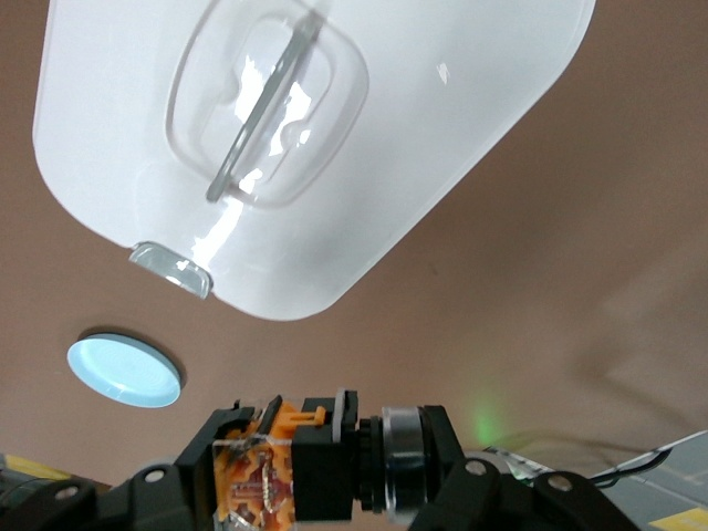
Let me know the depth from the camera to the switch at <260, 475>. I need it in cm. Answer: 12.3 cm
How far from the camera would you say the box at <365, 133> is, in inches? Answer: 9.9 in
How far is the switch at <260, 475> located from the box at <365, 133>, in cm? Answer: 19.2 cm
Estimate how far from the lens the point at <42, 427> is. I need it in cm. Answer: 92.4 cm
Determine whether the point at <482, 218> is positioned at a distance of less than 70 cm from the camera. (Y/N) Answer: Y
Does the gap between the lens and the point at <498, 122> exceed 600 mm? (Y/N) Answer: N
